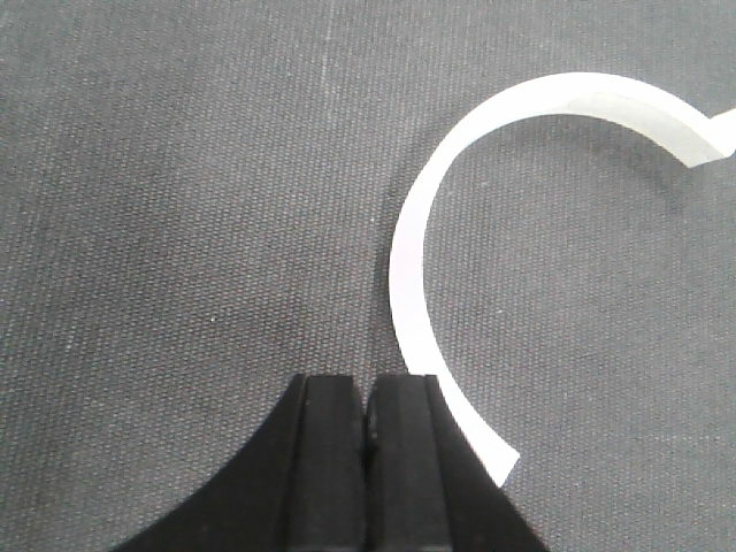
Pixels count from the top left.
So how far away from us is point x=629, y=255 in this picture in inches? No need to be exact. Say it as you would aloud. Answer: nine inches
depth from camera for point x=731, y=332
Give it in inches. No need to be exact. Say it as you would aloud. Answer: nine inches
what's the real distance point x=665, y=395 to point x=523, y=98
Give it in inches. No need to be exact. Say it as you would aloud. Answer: five inches
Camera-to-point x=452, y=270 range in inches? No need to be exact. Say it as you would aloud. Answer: nine inches
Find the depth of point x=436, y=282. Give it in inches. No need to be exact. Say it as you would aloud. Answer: nine inches
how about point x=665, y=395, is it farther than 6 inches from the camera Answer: yes
